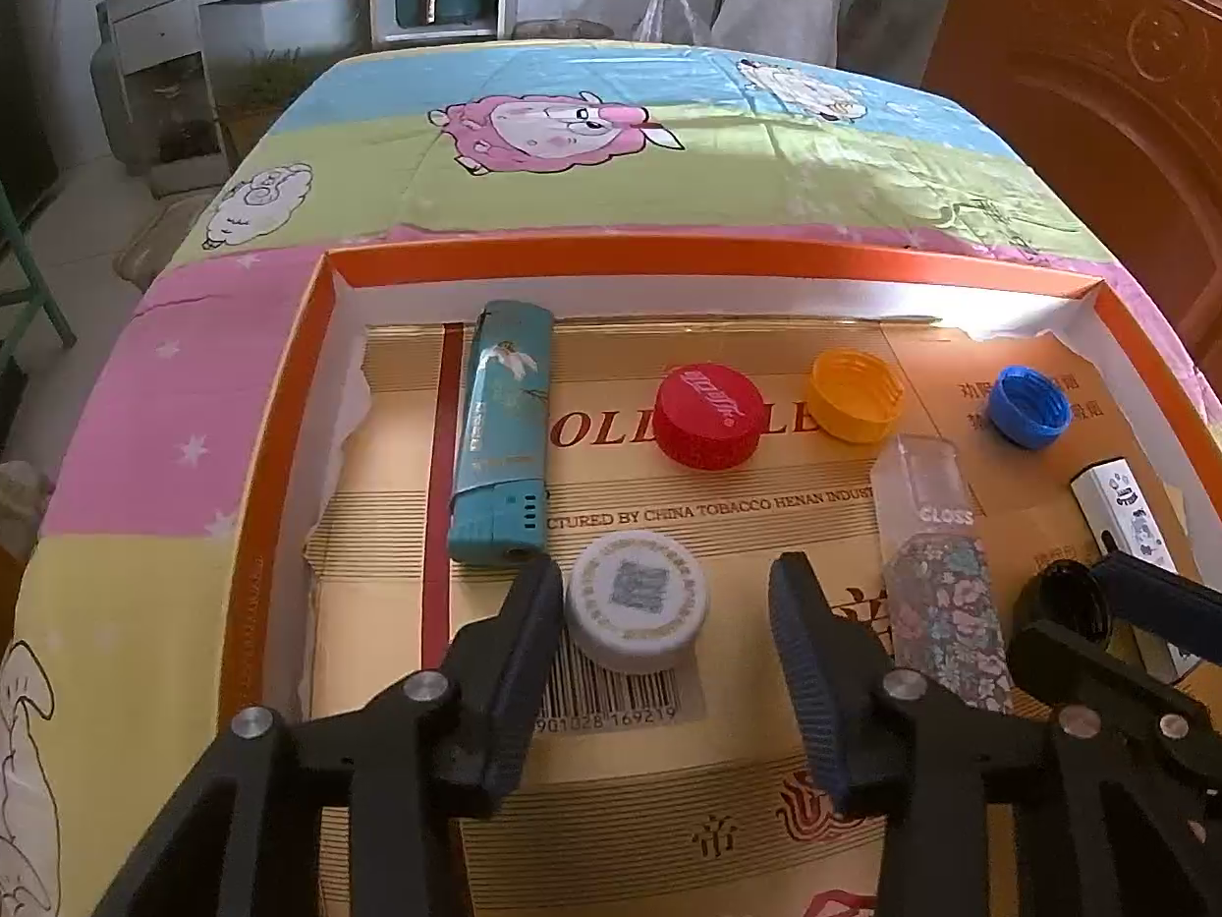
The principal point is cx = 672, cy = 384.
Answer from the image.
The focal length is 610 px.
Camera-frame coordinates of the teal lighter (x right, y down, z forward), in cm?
[-3.9, 1.5, 13.2]
